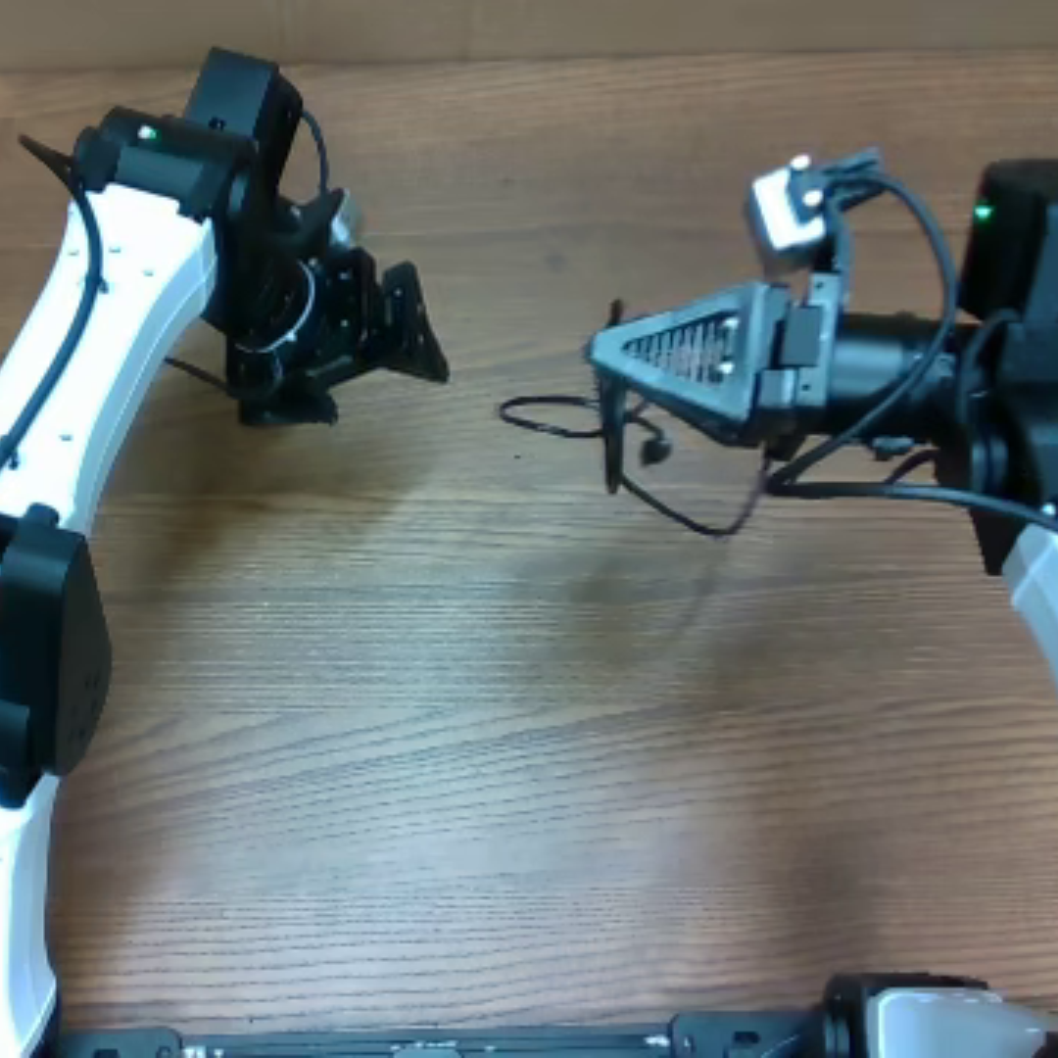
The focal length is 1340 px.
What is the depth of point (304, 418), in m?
0.835
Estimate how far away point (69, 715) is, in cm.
54.2
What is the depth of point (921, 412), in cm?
59.3
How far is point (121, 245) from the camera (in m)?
0.583
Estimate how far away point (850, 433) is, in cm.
61.1
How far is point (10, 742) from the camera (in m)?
0.538
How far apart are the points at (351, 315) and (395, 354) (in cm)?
3.2
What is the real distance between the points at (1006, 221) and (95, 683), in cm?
42.5
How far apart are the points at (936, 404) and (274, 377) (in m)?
0.350
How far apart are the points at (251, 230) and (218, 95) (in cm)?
8.8
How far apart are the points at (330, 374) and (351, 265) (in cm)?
6.2
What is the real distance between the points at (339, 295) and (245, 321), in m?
0.062
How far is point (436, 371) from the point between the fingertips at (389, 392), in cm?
5.5
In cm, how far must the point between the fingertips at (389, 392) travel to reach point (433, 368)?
5.8
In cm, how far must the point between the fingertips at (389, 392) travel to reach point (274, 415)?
8.0
